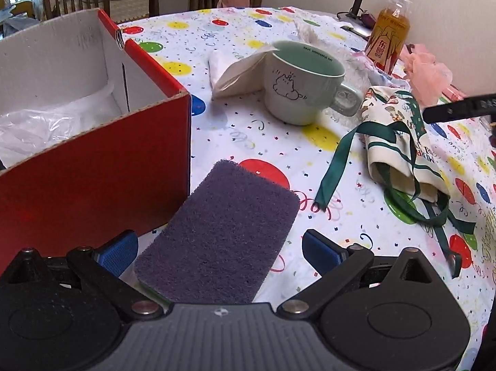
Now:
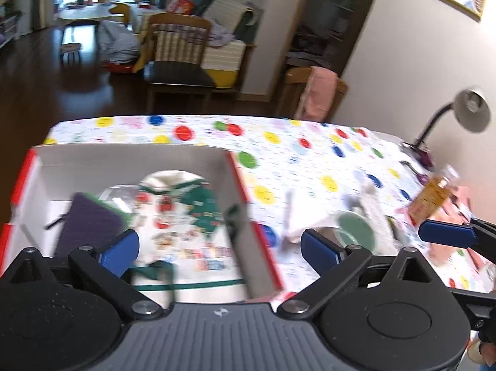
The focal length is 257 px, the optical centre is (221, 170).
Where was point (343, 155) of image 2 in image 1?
[269, 25]
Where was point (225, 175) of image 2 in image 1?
[102, 39]
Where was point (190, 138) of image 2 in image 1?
hidden
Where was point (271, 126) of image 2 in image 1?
[175, 18]
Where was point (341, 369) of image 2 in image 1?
on the gripper
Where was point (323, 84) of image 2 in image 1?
out of view
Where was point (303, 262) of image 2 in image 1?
[251, 120]
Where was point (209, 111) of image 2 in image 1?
hidden
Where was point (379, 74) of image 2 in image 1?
out of view
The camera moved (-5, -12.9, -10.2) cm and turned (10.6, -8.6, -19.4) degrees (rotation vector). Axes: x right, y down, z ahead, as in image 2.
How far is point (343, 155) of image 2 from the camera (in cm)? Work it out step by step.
Match in image 1: (269, 25)
Lens distortion: too large to triangulate
Estimated depth ≈ 63.7 cm
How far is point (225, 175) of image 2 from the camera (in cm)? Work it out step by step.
Match in image 1: (102, 39)
Lens distortion: too large to triangulate
Estimated depth ≈ 36.3 cm
